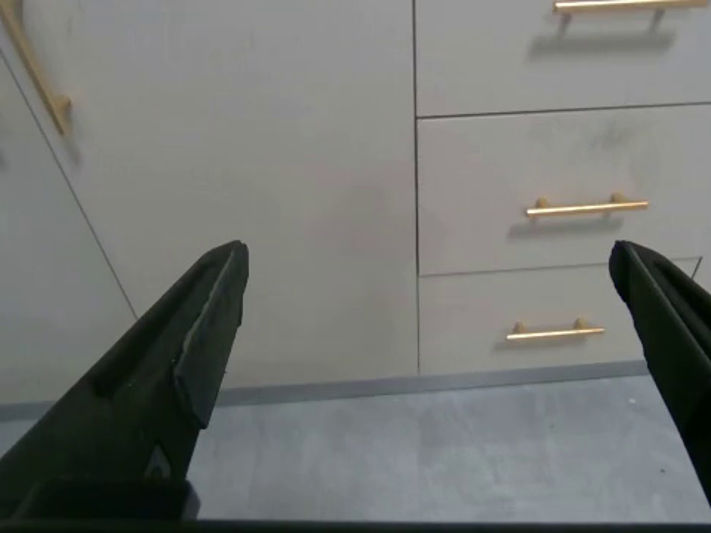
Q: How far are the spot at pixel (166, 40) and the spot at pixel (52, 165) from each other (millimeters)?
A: It's about 194mm.
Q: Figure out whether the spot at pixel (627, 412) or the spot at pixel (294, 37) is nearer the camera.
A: The spot at pixel (294, 37) is the nearer one.
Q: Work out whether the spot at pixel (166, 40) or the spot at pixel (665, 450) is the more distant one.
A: The spot at pixel (665, 450) is deeper.
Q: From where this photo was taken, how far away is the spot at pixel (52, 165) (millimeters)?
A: It's 537mm away.
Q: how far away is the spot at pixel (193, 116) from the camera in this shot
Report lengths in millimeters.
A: Around 495mm.
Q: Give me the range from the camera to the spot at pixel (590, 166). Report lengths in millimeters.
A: About 511mm.
